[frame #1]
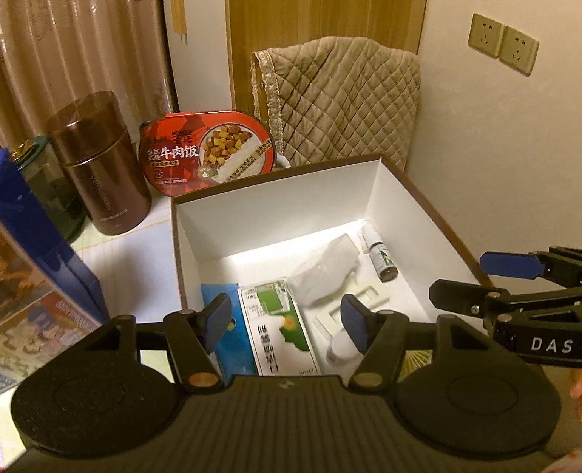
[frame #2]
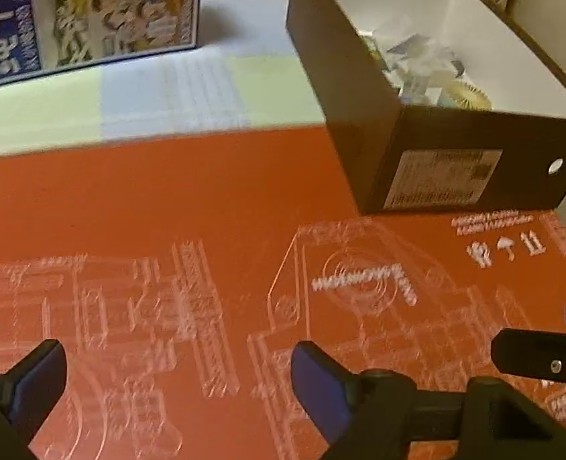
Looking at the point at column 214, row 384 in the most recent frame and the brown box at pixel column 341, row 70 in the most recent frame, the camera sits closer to the point at column 214, row 384 in the most recent frame.
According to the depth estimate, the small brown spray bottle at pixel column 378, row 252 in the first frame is 0.338 m from the camera.
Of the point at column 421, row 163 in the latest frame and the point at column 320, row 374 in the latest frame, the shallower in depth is the point at column 320, row 374 in the latest frame.
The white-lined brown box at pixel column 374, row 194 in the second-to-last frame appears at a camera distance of 0.352 m.
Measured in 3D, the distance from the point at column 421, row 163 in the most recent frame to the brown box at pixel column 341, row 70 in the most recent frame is 0.125 m.
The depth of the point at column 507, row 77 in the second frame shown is 0.552 m.
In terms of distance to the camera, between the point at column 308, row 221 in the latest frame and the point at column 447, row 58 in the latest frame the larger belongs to the point at column 447, row 58 in the latest frame.
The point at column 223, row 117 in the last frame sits 0.489 m from the camera.
